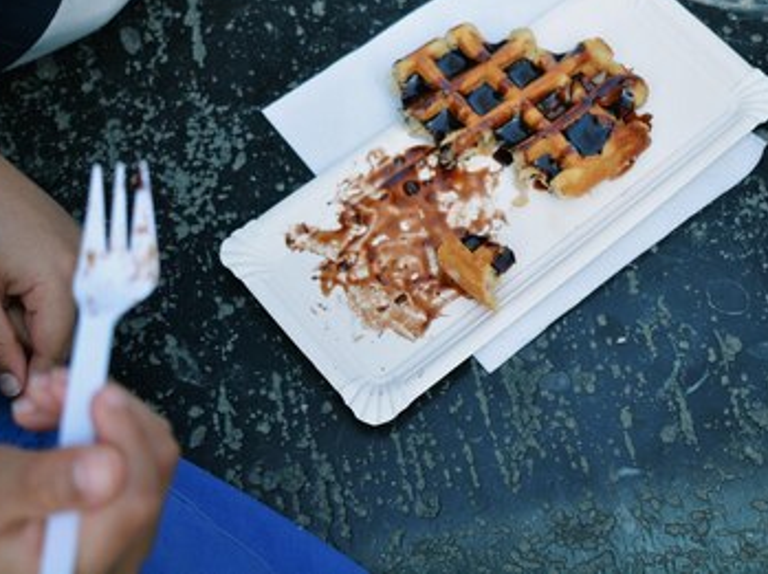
Question: Depth to the white paper plate, please.
A: 161.4cm B: 74.0cm C: 33.9cm
Answer: B

Question: Along the viewing direction, how far away is the waffle at <527, 106>?
A: 134.8cm B: 75.7cm C: 42.5cm
Answer: B

Question: Estimate the distance between the camera and the paper napkin.
A: 23.4cm B: 42.8cm C: 78.3cm D: 12.8cm
Answer: C

